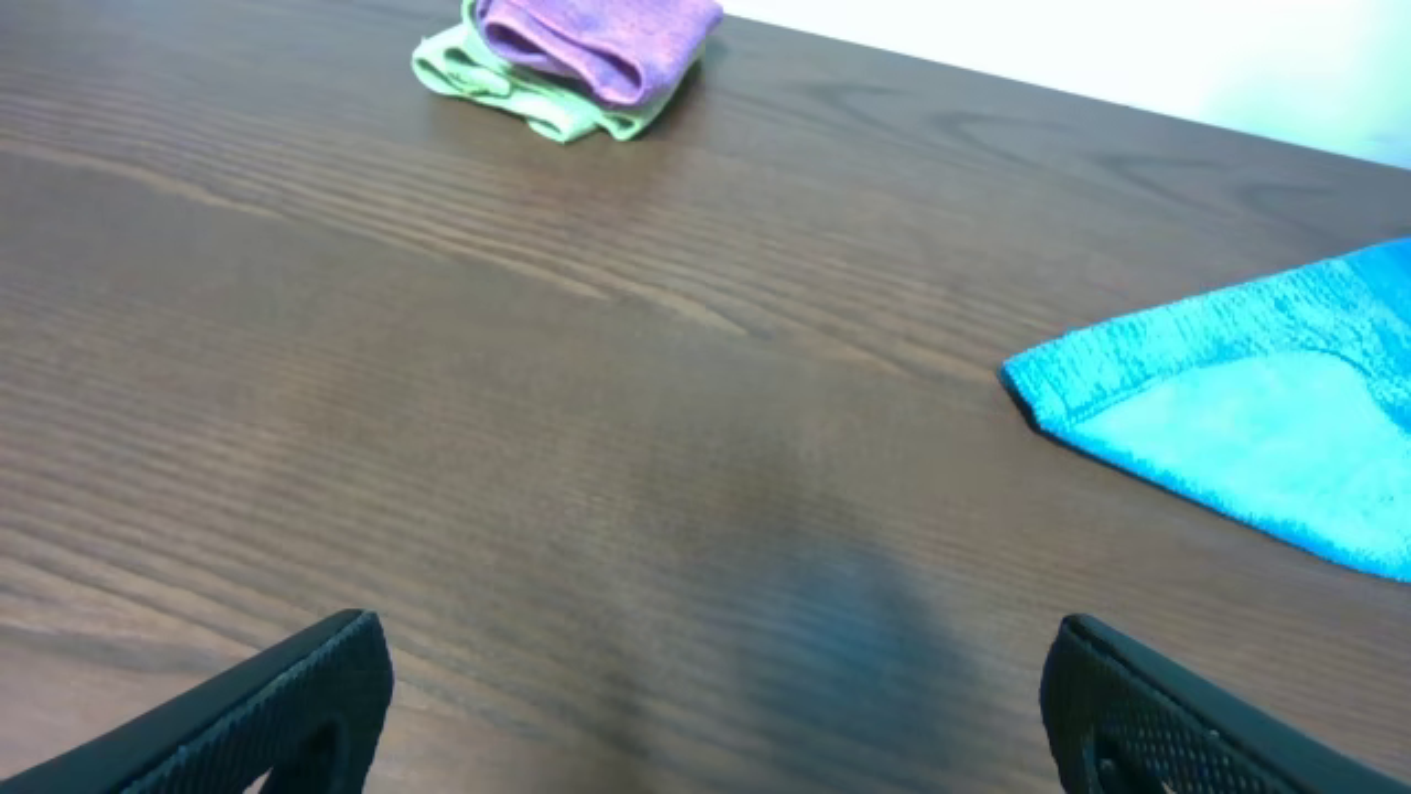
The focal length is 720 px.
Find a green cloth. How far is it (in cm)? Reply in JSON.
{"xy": [457, 67], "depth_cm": 39.5}
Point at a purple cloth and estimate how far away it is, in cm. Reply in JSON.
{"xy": [620, 45], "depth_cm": 37.3}
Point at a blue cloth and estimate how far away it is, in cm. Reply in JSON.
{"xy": [1231, 393], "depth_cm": 31.2}
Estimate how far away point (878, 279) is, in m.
0.354
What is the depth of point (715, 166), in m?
0.402
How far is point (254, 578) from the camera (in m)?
0.216
